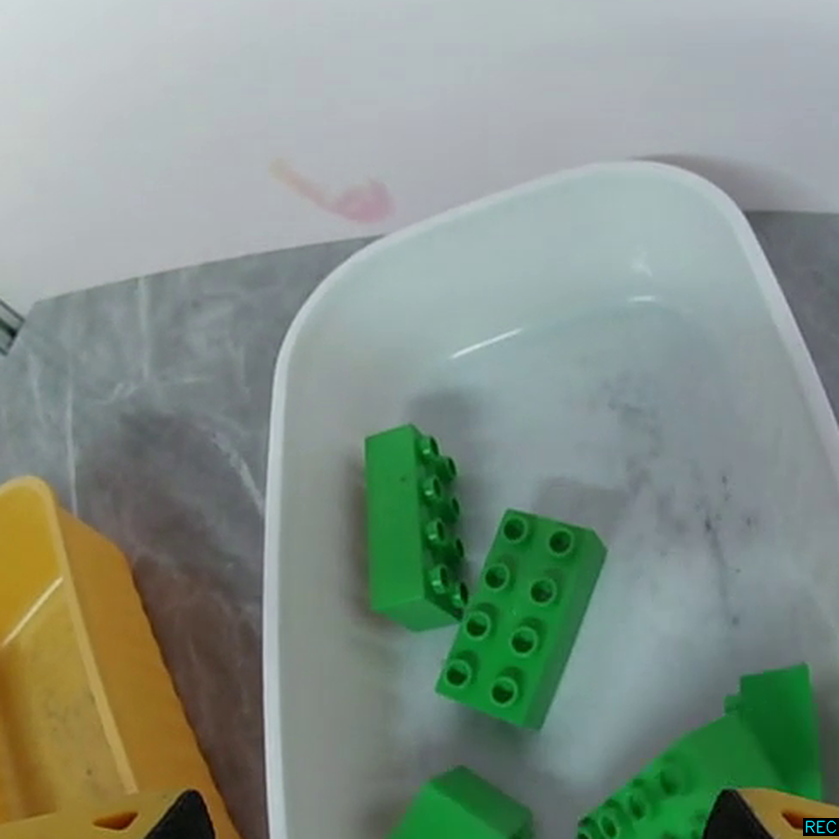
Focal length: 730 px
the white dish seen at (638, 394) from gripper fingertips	193 millimeters.
